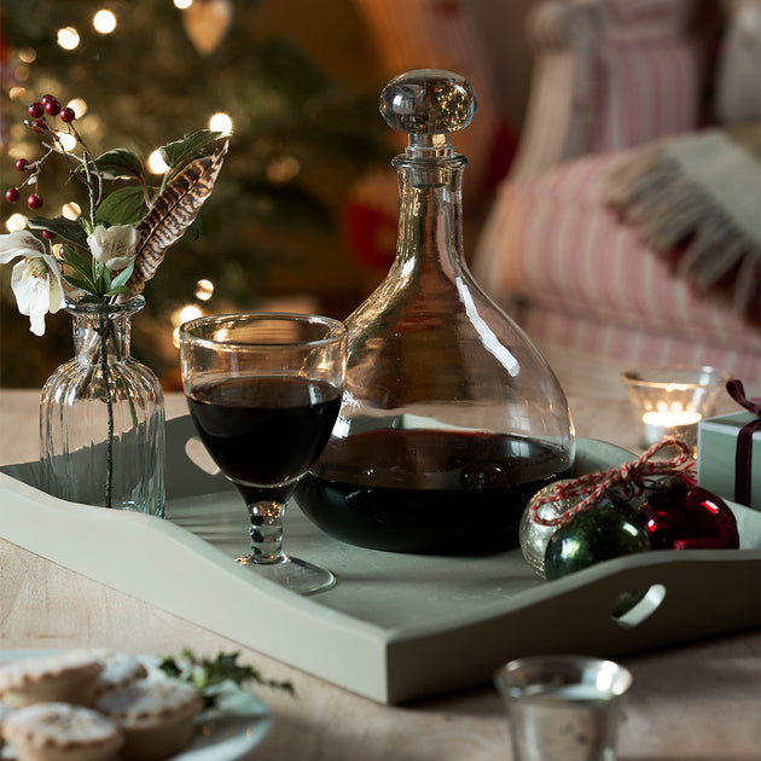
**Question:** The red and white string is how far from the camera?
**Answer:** 102.2 centimeters

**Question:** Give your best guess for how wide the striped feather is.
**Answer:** 2.3 centimeters

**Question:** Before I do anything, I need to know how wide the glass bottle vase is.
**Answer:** 7.2 centimeters

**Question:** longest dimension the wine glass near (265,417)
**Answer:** 14.6 centimeters

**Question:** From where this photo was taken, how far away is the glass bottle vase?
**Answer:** 110.1 centimeters

